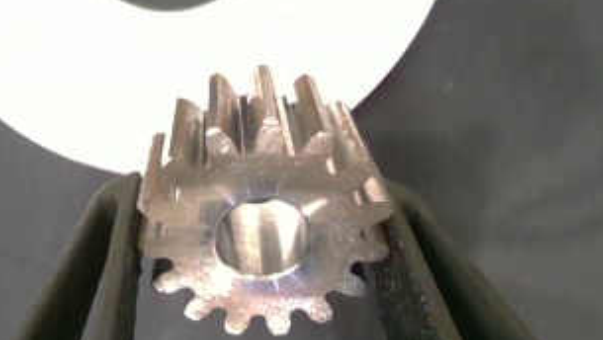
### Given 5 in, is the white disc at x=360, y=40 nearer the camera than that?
No

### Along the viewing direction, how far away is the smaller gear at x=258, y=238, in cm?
Approx. 10.9 cm

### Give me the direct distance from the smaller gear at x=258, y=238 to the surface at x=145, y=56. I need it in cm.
Approx. 7.8 cm

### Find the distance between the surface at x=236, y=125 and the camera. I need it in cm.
Approx. 10.5 cm

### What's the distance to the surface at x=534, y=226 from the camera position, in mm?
Approx. 206 mm

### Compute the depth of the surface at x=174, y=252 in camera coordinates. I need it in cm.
Approx. 10.2 cm

